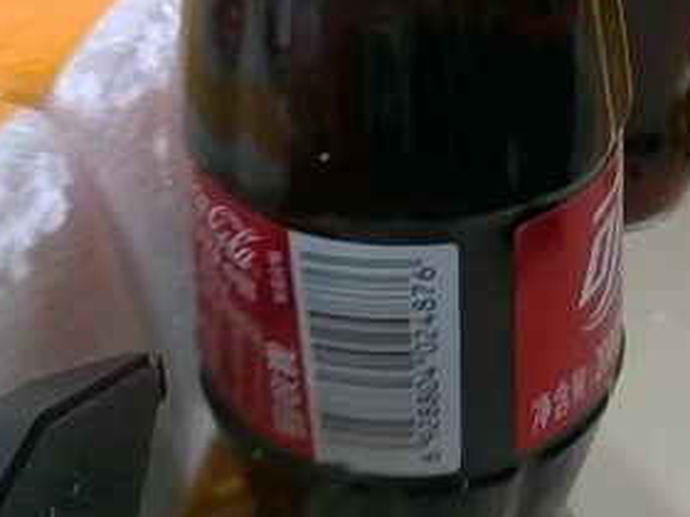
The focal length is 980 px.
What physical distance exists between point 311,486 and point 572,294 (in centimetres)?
4.0

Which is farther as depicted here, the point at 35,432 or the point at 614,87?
the point at 614,87

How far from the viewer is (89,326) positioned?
130mm

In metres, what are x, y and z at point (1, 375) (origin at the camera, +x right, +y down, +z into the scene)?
(-0.038, 0.013, 0.110)

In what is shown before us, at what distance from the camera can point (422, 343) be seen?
0.339 feet

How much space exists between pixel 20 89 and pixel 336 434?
6.0cm

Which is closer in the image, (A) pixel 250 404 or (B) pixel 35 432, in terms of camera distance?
(B) pixel 35 432

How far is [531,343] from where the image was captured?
10.6cm

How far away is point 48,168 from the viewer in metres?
0.121

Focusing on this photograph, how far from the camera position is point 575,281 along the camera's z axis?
10.6 centimetres

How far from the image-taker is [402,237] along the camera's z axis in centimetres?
9.7

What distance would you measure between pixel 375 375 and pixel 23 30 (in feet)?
0.239

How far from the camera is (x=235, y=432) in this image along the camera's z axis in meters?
0.124

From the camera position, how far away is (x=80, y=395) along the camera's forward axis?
0.088 m

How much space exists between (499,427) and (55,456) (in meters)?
0.052

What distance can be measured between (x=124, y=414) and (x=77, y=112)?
49 mm

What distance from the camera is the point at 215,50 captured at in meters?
0.103

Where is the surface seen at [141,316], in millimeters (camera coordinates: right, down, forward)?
(-30, 9, 145)

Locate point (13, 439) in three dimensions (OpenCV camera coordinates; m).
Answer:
(-0.026, 0.014, 0.077)

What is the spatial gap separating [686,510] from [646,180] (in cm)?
9.6
